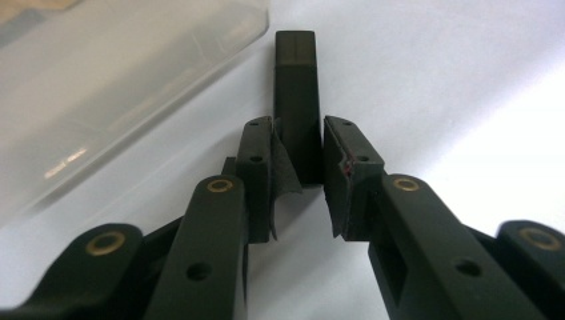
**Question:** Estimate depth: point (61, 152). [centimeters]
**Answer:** roughly 11.4 cm

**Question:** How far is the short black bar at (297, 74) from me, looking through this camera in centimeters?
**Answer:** roughly 10.4 cm

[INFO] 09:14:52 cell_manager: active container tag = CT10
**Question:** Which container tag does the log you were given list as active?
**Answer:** The active container tag is CT10.

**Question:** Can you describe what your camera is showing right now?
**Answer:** My two dark gripper fingers are at a black rectangular bar on a white surface, with part of a translucent plastic container at the upper left.

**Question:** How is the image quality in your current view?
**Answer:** Bright, but soft and slightly blurry

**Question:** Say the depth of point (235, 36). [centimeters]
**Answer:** roughly 12.4 cm

